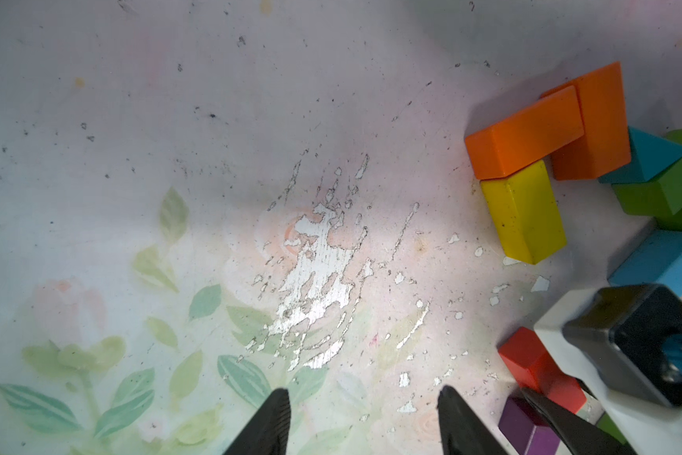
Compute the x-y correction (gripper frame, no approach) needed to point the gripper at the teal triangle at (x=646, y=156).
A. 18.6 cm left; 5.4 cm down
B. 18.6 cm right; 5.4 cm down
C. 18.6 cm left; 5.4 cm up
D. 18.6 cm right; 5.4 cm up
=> D.
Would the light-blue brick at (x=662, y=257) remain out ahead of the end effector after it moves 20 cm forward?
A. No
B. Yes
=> A.
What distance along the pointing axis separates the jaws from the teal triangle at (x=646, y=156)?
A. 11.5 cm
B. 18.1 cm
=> A.
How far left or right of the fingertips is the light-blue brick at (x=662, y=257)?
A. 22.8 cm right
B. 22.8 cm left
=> A.
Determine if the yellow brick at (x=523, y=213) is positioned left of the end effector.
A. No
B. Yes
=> A.
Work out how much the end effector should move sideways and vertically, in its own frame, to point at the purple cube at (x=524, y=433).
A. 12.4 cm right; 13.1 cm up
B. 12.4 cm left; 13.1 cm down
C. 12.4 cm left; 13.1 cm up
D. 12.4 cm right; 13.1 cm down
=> D.
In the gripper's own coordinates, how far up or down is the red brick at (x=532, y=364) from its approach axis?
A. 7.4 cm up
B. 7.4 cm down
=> B.
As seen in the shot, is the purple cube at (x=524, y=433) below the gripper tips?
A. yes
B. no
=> A.
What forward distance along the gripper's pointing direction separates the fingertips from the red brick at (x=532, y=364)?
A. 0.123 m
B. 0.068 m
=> B.
